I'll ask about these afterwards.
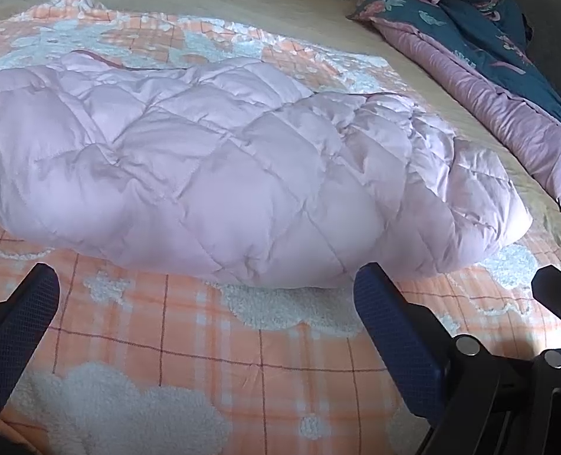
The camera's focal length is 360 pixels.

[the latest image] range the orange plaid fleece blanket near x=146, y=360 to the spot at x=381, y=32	136.1 centimeters
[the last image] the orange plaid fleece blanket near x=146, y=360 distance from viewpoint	22.9 centimeters
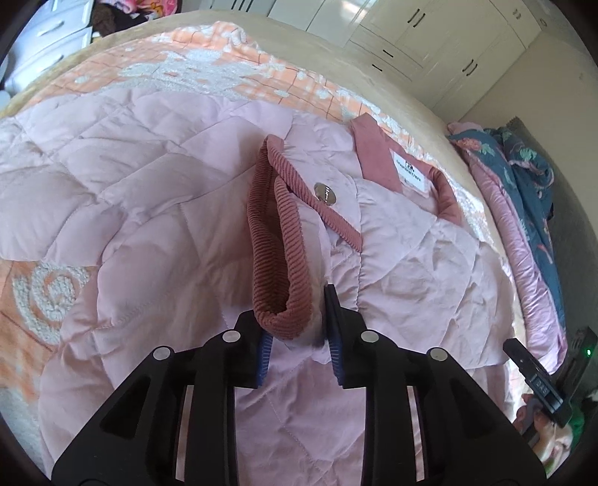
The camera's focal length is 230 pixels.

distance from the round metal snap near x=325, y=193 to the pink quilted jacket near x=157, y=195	9.9 centimeters
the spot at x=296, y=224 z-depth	10.5 centimeters
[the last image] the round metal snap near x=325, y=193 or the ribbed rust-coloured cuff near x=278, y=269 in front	the ribbed rust-coloured cuff
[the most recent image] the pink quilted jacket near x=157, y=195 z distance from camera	11.2 centimeters
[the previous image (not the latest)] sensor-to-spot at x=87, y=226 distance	18.8 centimeters
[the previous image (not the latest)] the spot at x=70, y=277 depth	24.2 centimeters
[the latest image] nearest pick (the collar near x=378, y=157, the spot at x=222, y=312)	the spot at x=222, y=312
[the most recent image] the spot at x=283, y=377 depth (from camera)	10.7 centimeters
